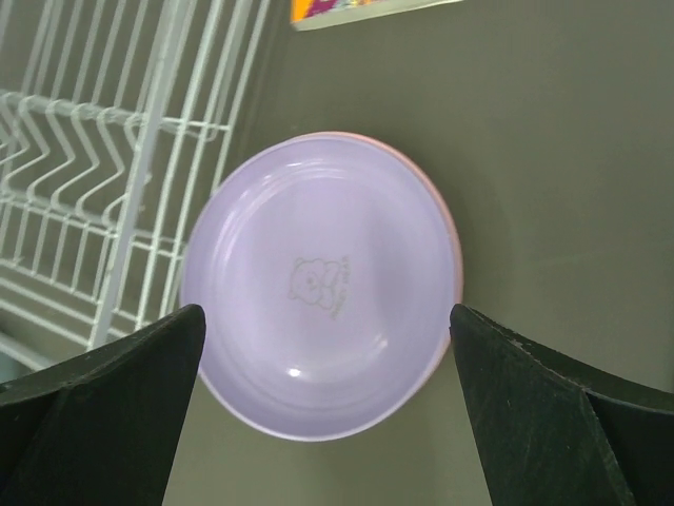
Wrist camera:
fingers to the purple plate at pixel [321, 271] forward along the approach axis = 10.4 centimetres.
